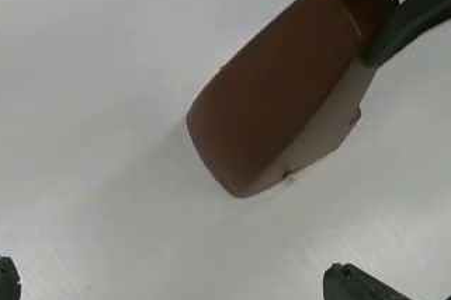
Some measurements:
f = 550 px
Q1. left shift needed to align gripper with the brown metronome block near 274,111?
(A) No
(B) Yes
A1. (A) No

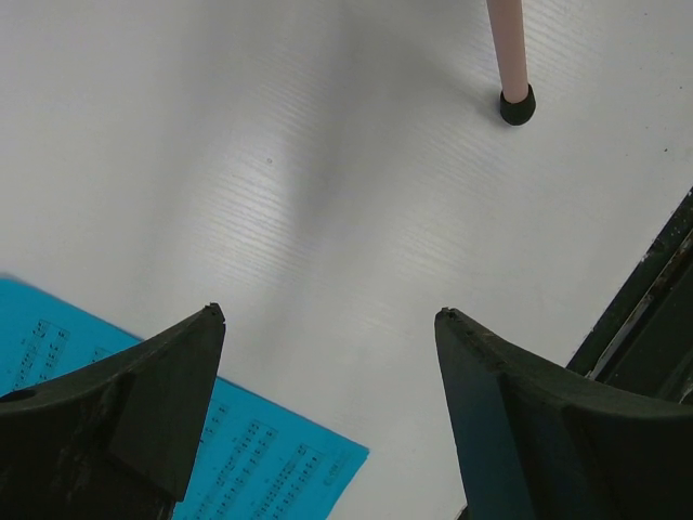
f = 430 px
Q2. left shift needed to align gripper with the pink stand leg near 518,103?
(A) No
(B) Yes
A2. (A) No

